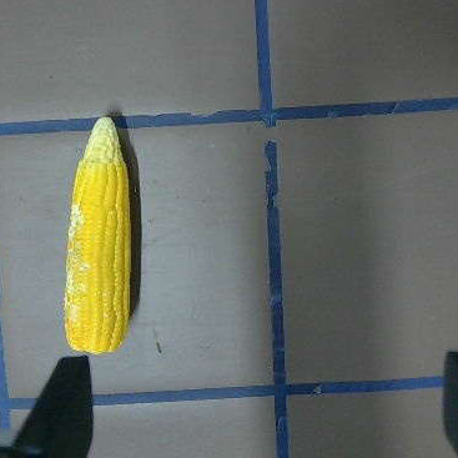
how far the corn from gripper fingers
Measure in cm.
30.0
